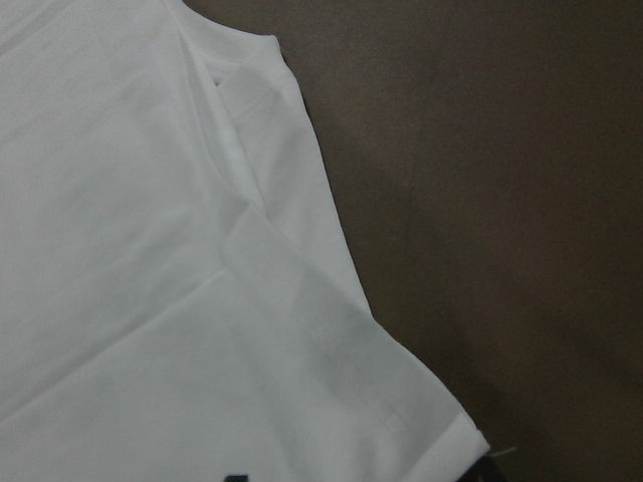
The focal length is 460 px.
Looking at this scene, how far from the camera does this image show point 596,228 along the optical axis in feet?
0.581

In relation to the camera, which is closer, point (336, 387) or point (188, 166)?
point (336, 387)

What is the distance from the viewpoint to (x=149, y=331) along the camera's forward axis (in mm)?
221

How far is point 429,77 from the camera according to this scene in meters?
0.215

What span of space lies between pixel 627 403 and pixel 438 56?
161mm

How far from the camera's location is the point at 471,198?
0.638 ft

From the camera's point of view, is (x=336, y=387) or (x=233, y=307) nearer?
(x=336, y=387)

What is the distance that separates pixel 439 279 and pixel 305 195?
0.237 ft

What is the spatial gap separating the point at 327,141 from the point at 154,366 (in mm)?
133

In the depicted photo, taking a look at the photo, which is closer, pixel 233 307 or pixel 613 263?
pixel 613 263

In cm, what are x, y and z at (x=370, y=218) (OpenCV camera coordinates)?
(2.1, -0.9, 20.5)

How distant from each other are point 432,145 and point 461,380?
10.0cm

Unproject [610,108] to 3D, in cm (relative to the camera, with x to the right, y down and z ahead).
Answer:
(11.7, -5.3, 18.8)

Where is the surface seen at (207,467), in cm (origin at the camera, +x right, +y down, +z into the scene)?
(-4.8, 9.6, 19.5)

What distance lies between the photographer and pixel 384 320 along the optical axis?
19.2 cm

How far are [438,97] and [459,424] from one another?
0.138 m

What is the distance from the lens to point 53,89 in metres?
0.286

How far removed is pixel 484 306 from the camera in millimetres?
181

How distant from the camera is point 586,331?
0.169 m

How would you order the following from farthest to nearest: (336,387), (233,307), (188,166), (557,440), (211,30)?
(211,30)
(188,166)
(233,307)
(336,387)
(557,440)

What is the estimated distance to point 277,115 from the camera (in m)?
0.231

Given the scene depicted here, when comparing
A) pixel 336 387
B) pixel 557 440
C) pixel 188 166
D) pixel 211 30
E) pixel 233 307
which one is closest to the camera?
pixel 557 440

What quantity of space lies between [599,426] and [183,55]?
260 millimetres
